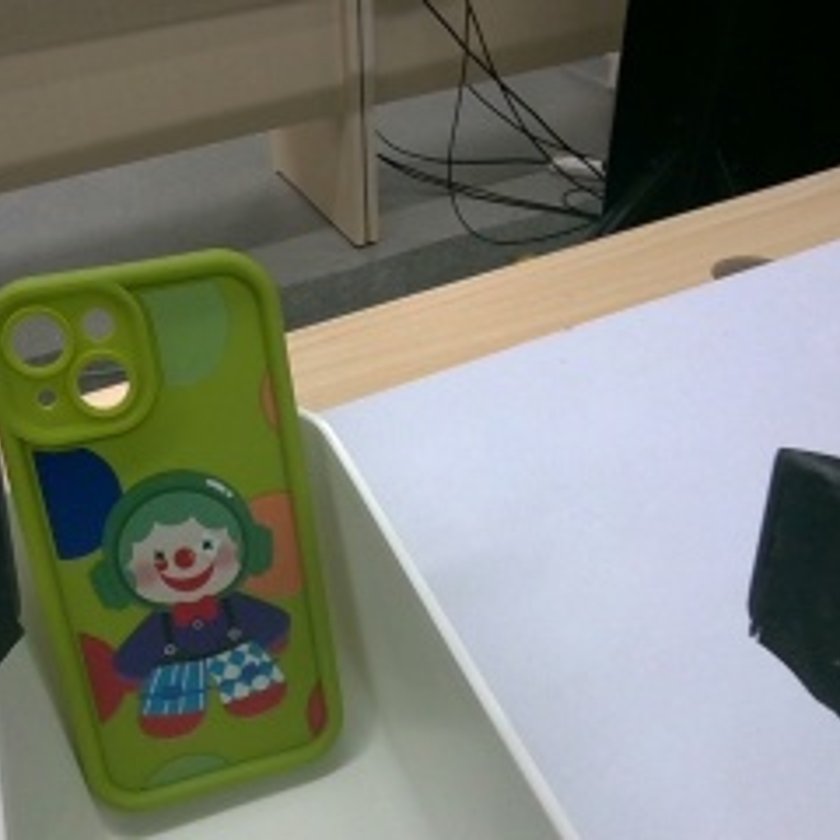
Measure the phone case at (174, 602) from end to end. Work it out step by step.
Actual size ≈ 14.9 cm
Endpoints: (118, 267), (206, 792)
Size in pixels = sqrt((206 - 118)^2 + (792 - 267)^2) = 532 px
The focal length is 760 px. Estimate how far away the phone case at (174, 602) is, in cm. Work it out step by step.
Distance from the camera = focal length * actual size / size in pixels = 760 * 14.9 / 532 = 21.3 cm
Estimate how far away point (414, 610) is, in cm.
17.1
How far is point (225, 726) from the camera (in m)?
0.218
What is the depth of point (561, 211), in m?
1.890
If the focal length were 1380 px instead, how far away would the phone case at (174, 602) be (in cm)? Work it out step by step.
Distance from the camera = focal length * actual size / size in pixels = 1380 * 14.9 / 532 = 38.7 cm
